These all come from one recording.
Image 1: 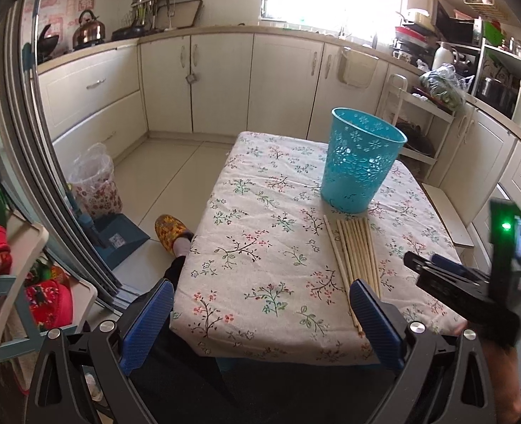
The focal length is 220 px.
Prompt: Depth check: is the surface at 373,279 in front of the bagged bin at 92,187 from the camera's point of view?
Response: Yes

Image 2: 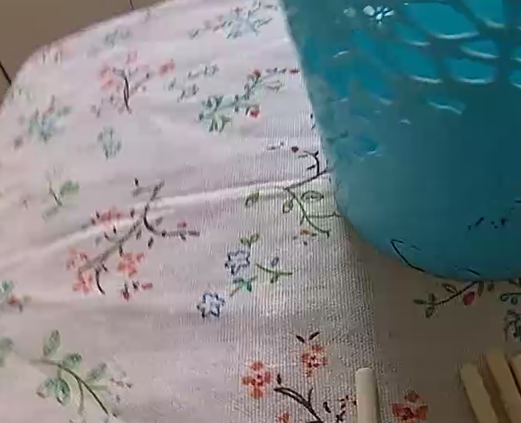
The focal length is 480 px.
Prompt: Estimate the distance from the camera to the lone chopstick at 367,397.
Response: 12.3 cm

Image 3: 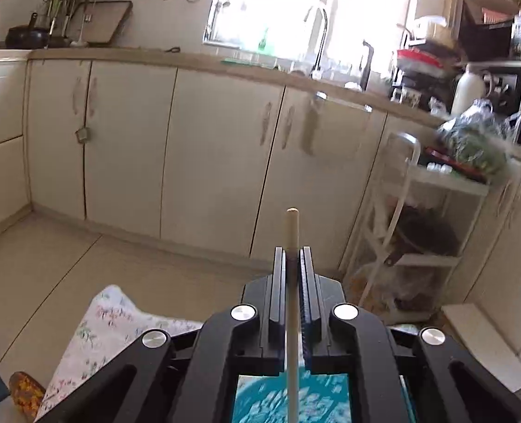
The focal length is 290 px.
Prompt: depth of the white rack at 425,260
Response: 82.6 cm

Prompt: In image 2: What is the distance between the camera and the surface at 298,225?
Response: 17.0 cm

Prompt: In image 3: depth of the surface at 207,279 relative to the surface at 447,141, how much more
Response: 32.7 cm

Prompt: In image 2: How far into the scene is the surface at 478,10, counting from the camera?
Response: 7.2 cm

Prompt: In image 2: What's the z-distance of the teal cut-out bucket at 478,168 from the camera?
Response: 10.3 cm

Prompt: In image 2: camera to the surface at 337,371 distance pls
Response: 13.3 cm

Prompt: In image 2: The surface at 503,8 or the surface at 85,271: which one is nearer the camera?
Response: The surface at 503,8

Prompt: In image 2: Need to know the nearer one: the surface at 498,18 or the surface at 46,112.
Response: The surface at 498,18

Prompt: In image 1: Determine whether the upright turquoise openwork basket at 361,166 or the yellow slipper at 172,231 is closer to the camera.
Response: The upright turquoise openwork basket

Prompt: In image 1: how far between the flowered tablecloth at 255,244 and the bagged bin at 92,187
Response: 78.2 cm

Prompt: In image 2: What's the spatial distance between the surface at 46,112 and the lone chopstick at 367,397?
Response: 24.1 cm

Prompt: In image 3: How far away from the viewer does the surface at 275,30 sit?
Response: 127.3 cm

